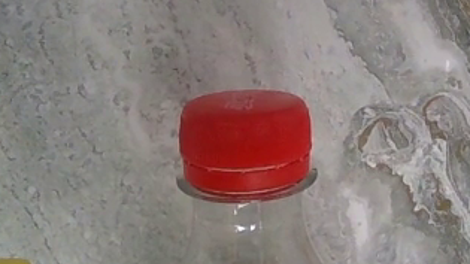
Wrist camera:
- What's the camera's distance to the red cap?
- 12.4 centimeters
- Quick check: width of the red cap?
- 2.9 centimeters
